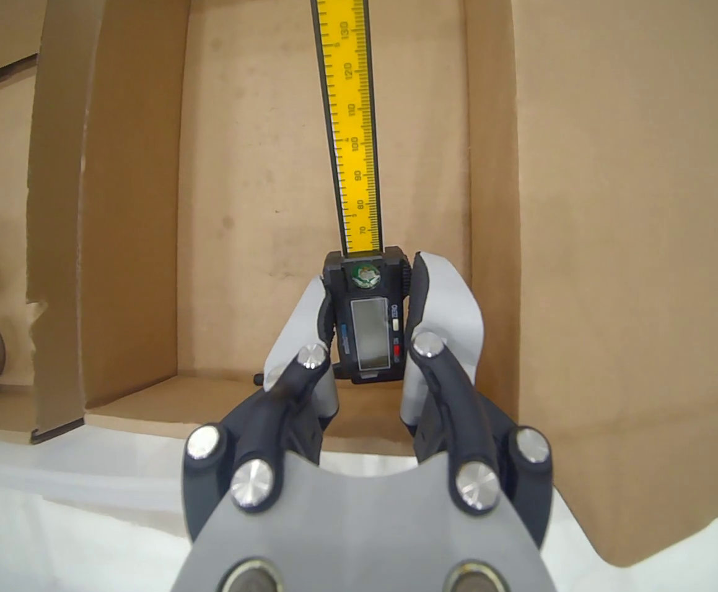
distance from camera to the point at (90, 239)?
15.4 cm.

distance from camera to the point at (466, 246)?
18.2 cm.

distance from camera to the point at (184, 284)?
21.0 cm.

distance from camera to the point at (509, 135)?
12.2 cm.

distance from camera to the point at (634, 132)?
12.1 cm.

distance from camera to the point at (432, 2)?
17.7 cm.

